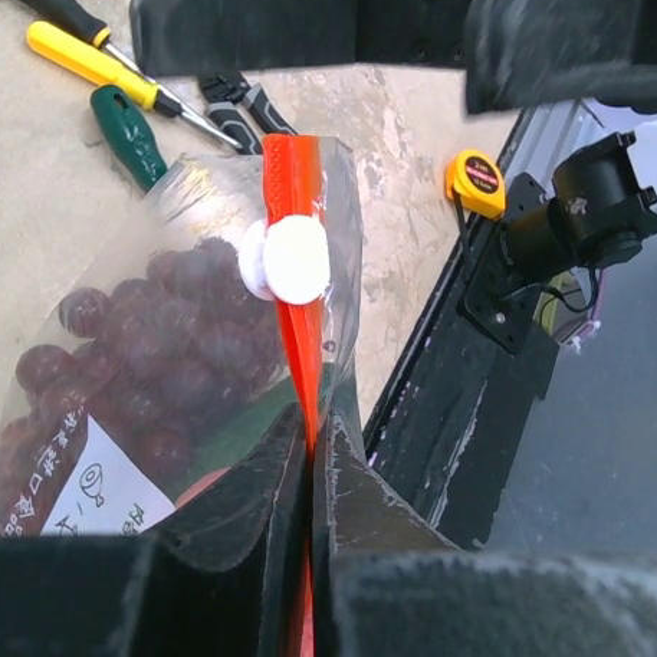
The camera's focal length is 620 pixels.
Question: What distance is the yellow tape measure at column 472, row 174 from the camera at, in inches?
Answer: Approximately 22.0 inches.

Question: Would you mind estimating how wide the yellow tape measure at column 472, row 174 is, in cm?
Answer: That'd be about 6.2 centimetres.

